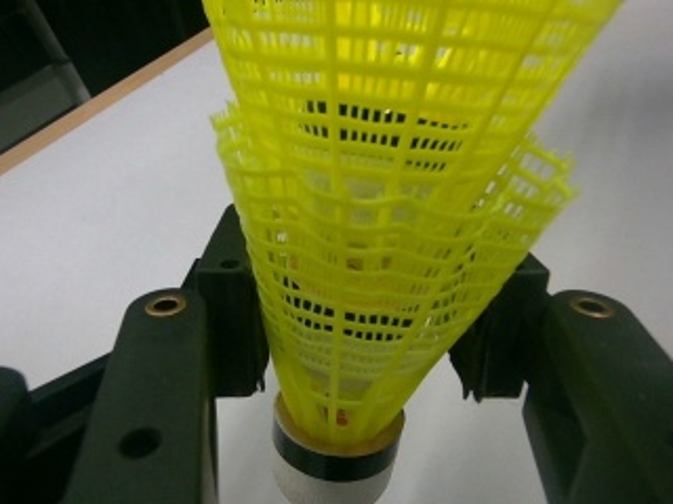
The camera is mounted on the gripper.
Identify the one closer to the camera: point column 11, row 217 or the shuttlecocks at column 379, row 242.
shuttlecocks at column 379, row 242
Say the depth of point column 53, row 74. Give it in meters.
1.568
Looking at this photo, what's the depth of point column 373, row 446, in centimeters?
8.8
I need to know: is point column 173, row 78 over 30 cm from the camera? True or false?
true
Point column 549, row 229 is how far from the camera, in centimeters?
20.7
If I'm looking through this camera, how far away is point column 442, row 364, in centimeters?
16.7
